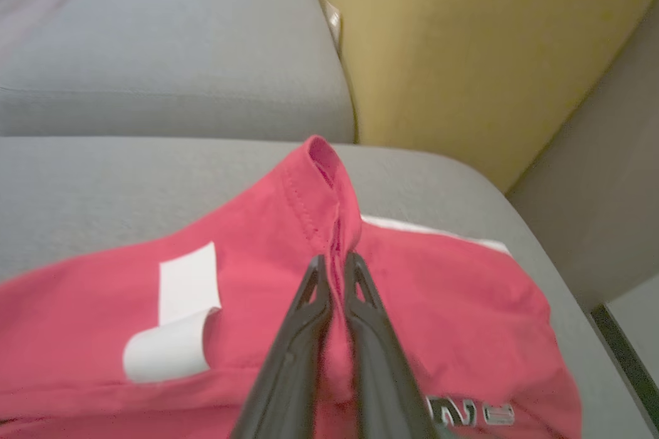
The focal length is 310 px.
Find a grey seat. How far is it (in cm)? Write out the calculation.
Position in the image: (171, 62)
Endpoints: (9, 59), (340, 65)
Size in the image = √((340 − 9)² + (65 − 59)²) = 331 px
Real size ≈ 52.9 cm
Distance from the camera = focal length × real size ÷ size in the image = 310 × 52.9 ÷ 331 = 49.5 cm
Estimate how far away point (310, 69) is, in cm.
54.0
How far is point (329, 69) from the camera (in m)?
0.563
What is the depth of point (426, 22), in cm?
36.9
